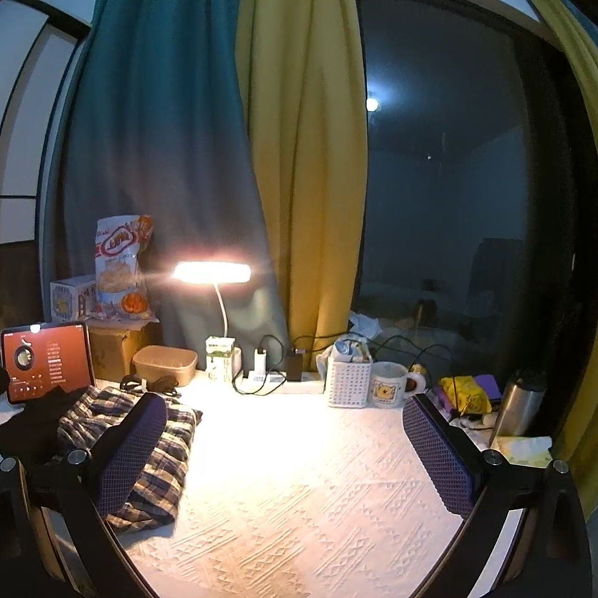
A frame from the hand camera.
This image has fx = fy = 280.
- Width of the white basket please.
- 9.7 centimetres
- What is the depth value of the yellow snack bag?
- 51.0 centimetres
